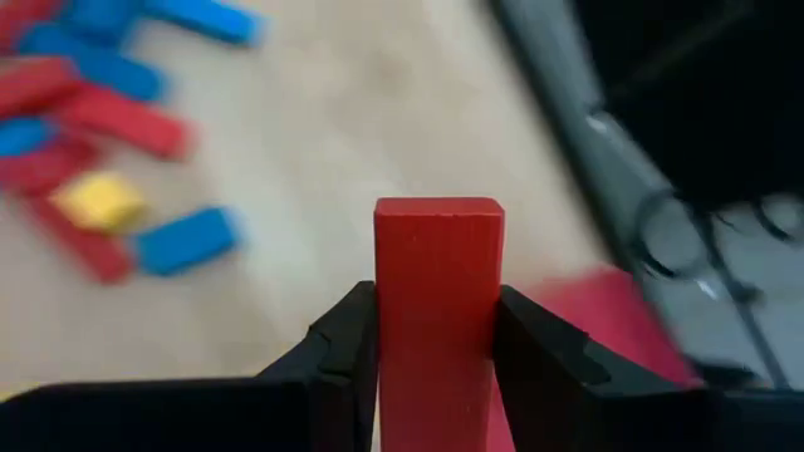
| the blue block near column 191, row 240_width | 0.033 metres |
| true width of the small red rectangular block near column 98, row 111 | 0.029 metres |
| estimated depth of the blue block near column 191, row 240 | 0.277 metres |
